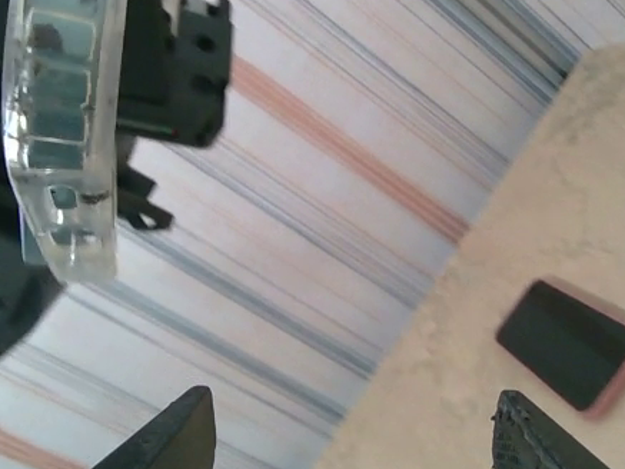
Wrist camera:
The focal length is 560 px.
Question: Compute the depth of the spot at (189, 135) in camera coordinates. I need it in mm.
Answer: 199mm.

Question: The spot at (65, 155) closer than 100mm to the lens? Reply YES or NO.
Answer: YES.

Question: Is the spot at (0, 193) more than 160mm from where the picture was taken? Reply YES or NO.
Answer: YES.

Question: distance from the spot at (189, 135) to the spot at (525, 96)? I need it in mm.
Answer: 658mm.

